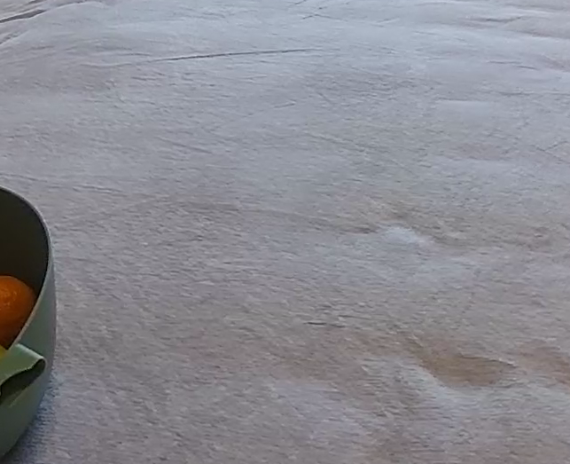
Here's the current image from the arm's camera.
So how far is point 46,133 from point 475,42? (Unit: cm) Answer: 46.0
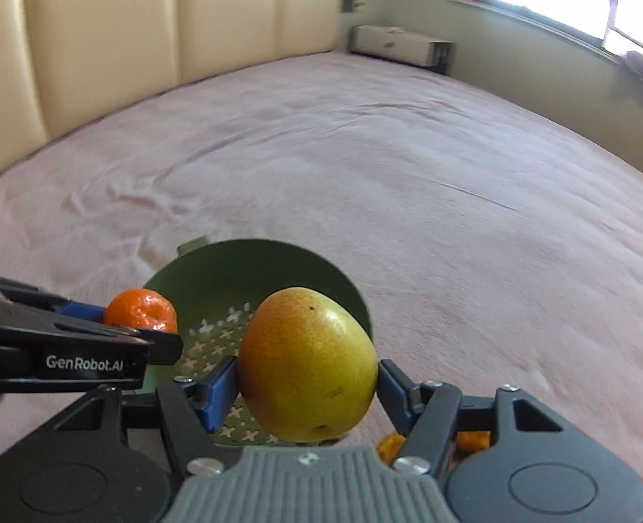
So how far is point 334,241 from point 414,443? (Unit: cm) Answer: 38.5
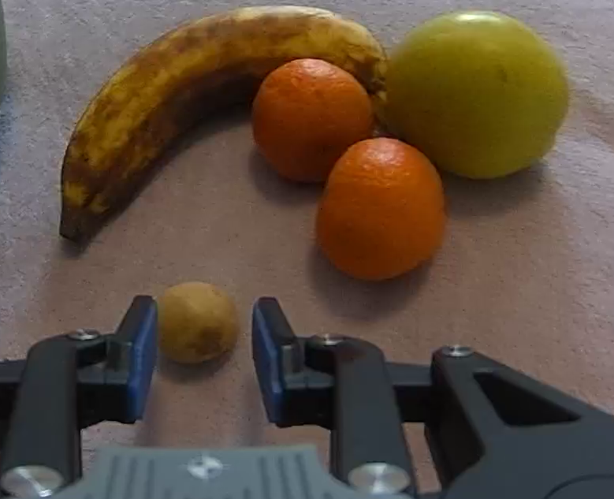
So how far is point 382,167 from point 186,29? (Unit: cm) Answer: 9.9
